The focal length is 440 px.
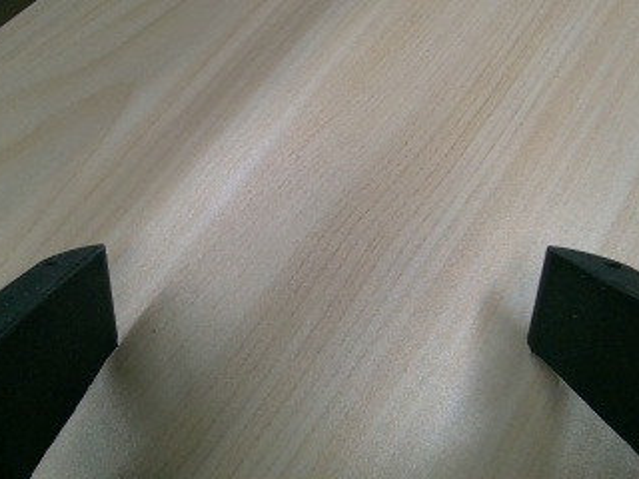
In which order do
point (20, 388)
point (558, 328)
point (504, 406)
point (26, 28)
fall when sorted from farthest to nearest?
point (26, 28) > point (504, 406) > point (558, 328) > point (20, 388)

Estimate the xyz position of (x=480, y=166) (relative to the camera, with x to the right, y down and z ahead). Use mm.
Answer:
(58, -27, 164)

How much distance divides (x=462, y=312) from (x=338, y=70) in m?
0.109

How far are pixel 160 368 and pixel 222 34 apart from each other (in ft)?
0.479

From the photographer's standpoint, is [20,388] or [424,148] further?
[424,148]

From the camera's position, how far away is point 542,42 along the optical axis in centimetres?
18.8

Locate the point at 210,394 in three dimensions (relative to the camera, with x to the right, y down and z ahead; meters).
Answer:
(-0.034, 0.048, 0.131)

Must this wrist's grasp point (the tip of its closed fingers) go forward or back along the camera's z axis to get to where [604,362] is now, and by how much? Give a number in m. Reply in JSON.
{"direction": "back", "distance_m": 0.028}

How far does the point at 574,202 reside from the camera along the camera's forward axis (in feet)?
0.521

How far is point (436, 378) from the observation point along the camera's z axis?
0.134 meters

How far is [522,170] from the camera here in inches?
6.42

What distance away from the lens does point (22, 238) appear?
5.89 inches

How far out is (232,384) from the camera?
0.132 metres

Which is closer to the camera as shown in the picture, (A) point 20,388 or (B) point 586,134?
(A) point 20,388

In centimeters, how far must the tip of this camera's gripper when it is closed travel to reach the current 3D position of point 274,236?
4.2

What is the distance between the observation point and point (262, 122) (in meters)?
0.172

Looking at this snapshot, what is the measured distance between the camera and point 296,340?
5.43 inches

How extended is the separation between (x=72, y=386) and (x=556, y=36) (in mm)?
215

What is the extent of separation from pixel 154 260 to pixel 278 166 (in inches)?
2.25

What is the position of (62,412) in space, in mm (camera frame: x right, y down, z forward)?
(-47, 32, 75)

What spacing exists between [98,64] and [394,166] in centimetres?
13.7

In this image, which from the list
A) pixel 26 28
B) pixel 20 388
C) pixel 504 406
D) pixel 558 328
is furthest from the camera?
pixel 26 28

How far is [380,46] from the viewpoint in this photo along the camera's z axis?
187 millimetres

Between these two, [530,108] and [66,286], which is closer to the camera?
[66,286]

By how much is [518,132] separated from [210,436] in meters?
0.152

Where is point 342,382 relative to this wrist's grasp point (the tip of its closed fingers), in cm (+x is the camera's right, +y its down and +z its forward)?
(0.7, 3.6, 1.9)

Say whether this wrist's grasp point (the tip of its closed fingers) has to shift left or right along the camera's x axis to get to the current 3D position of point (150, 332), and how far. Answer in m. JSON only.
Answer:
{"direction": "left", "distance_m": 0.055}
